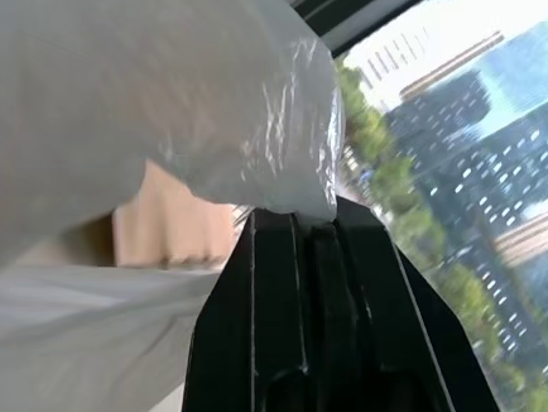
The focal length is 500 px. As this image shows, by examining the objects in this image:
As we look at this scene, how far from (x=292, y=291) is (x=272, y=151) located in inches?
1.12

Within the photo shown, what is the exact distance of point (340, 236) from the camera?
7.6cm

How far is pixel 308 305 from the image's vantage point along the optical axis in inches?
2.78

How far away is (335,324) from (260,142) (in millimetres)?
35

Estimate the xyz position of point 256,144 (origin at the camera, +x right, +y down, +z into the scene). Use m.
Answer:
(-0.003, -0.011, 0.087)

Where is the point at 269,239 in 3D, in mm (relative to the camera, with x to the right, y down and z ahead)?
(-1, 5, 74)

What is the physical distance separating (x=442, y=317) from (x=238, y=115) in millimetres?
48

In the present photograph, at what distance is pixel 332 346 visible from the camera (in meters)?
0.065

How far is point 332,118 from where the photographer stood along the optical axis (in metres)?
0.088

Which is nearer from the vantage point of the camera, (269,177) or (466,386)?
(466,386)

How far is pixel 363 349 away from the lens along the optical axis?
0.064 meters

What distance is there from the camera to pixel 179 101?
9.7 centimetres

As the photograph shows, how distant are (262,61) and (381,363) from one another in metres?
0.057

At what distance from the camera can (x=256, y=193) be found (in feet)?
0.275

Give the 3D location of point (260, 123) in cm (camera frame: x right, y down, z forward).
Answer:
(-0.2, -1.5, 8.8)

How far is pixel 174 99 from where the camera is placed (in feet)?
0.320

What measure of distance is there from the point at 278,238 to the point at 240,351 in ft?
0.062

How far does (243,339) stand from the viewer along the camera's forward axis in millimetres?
63
